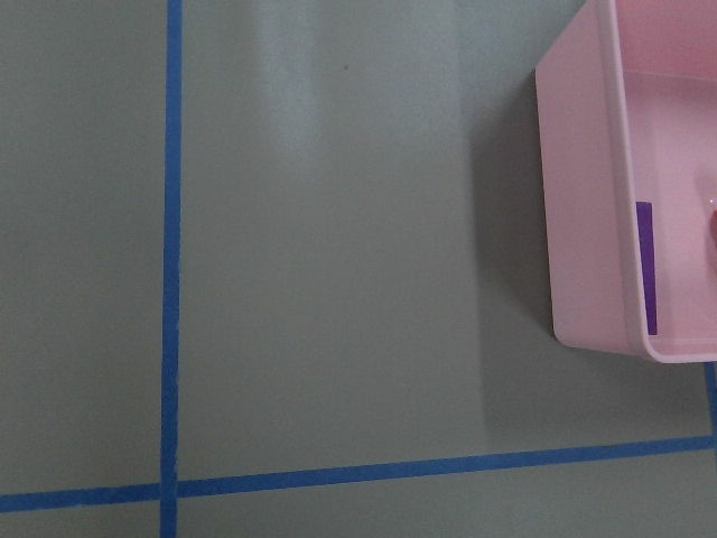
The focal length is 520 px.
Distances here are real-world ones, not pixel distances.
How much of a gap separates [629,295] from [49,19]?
404 mm

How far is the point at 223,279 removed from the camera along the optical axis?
342 millimetres

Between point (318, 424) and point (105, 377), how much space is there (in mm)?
135

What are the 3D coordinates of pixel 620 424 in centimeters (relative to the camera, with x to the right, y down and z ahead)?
(19.2, 11.2, 38.2)

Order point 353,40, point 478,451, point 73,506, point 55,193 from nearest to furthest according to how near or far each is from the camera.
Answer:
point 73,506 < point 55,193 < point 478,451 < point 353,40

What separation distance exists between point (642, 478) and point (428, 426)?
16.8 centimetres

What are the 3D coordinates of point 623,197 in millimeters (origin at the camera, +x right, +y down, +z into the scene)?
(153, -43, 301)

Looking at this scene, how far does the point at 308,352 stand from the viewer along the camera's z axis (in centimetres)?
34.6

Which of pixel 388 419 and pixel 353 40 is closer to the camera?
pixel 388 419

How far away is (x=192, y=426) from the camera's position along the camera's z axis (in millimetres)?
326

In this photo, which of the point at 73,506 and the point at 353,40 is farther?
the point at 353,40

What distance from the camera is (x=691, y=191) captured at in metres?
0.423

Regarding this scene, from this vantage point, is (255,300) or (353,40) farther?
(353,40)

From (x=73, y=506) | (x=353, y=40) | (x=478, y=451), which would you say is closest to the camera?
(x=73, y=506)

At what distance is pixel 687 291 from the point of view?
1.340 ft

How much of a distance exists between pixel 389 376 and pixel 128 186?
0.698 feet

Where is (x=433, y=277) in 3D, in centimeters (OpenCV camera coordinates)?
(5.3, 0.4, 37.0)

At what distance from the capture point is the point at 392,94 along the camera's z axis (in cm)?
38.5

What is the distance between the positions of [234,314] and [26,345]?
124 millimetres

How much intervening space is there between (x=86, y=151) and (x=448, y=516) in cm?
33.8

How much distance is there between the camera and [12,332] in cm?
31.4

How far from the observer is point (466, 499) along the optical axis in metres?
0.352

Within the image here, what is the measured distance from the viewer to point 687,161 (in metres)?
0.426
